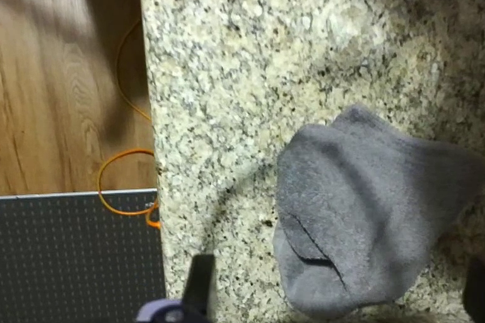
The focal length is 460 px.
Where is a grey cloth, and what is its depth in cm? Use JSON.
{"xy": [376, 186], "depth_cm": 46.1}
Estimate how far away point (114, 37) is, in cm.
128.2
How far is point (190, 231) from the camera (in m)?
0.579
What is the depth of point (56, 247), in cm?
145.7
